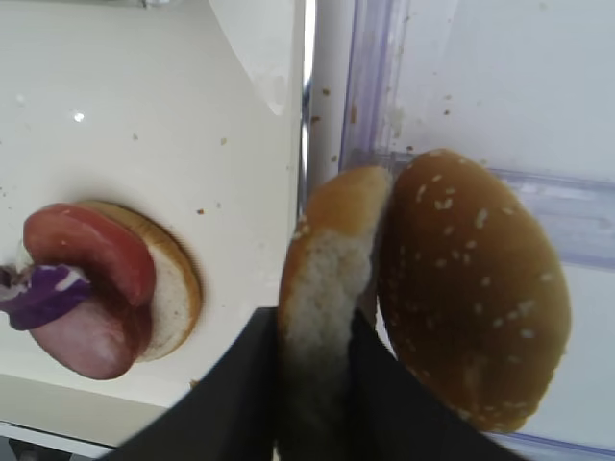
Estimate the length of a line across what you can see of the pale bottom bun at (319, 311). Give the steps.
Real span ≈ 1.5 cm
Edges: (278, 305), (352, 317)
Span in the image = √((352 - 278)² + (317 - 305)²) = 75 px
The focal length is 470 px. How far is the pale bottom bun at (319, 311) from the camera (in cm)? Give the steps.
Depth = focal length × real span / span in the image = 470 × 1.5 / 75 = 9.4 cm
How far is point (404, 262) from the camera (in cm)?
11.5
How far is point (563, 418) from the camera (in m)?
0.22
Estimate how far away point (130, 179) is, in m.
0.20
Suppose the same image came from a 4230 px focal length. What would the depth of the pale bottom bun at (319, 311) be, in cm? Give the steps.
Depth = focal length × real span / span in the image = 4230 × 1.5 / 75 = 84.6 cm
